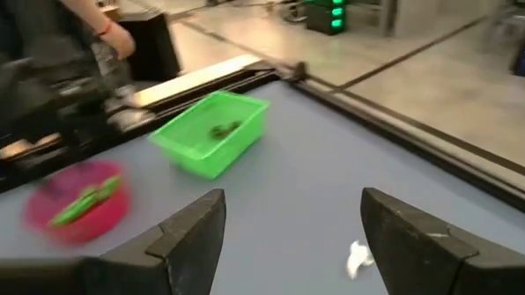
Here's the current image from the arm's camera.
> Please say whether the pink bowl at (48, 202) lies to the right of the robot's hand. (Y/N)
N
> Work out how far the pink bowl is from the camera's viewpoint. Roughly is fine.
0.38 meters
